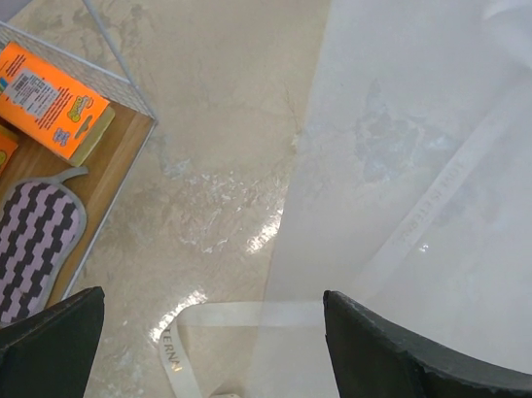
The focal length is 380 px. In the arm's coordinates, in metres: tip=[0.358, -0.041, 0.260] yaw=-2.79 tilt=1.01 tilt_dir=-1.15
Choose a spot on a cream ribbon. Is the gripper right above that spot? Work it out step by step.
Cream ribbon: pixel (173, 345)
Going straight down, the gripper lands at: (246, 299)
Error right in the image ~ -0.072 m
Error up in the image ~ -0.045 m
Image right, in the arm's axes = (cos(yaw), sin(yaw)) = (cos(-2.79), sin(-2.79)) = (-0.939, -0.344)
Image up, in the arm's axes = (-sin(yaw), cos(yaw)) = (0.344, -0.939)
Move = error right * image right + error up * image up = -0.072 * (-0.939, -0.344) + (-0.045) * (0.344, -0.939) = (0.052, 0.067) m
Target = tip + move = (0.358, -0.041) + (0.052, 0.067) = (0.410, 0.026) m
Distance to move = sqrt(0.052**2 + 0.067**2) = 0.085 m
Lined up (within 0.02 m)? 0.085 >= 0.02, so no
